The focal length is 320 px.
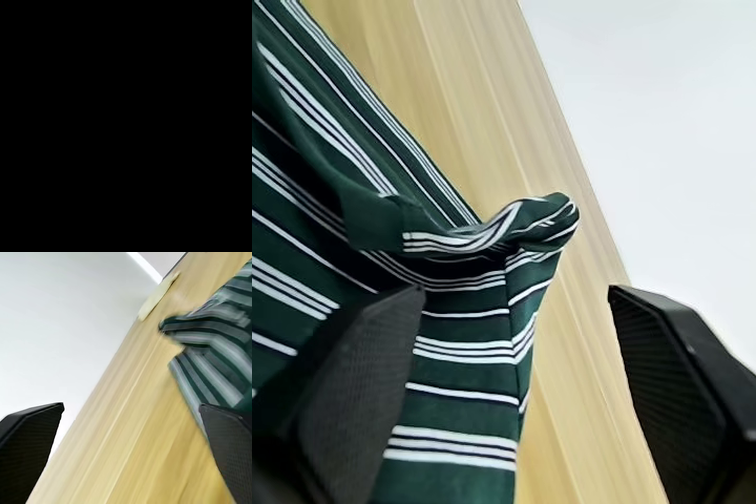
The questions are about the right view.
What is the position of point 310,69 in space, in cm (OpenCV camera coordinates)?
(-10.5, -9.8, 17.1)

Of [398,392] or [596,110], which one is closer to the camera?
[398,392]

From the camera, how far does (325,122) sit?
0.548 ft

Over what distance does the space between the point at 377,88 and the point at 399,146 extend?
46mm

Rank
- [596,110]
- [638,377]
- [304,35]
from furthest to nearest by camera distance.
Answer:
[596,110], [304,35], [638,377]

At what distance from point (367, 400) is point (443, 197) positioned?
0.189 meters

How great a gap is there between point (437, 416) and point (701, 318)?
0.377ft

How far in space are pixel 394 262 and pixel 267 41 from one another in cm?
12.7

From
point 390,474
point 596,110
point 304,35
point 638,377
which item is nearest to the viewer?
point 638,377

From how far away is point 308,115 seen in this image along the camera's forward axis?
0.159 m

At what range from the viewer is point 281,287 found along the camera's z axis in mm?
114

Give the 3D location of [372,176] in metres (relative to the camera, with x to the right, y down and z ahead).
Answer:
(-0.075, -0.043, 0.180)

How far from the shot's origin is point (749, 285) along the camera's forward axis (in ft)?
1.786

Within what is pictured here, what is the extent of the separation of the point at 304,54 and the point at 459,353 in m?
0.181

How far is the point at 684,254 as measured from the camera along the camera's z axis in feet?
1.912

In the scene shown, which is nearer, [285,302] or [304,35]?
[285,302]

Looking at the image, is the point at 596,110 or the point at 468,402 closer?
the point at 468,402

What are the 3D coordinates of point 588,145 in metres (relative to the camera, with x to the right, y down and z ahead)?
(0.164, -0.208, 0.651)

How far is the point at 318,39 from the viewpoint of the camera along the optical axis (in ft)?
0.615

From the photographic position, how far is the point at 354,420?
2.29 inches

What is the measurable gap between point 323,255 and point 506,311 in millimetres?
102

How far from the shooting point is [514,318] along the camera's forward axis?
186 millimetres

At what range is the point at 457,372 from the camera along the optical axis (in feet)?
0.486
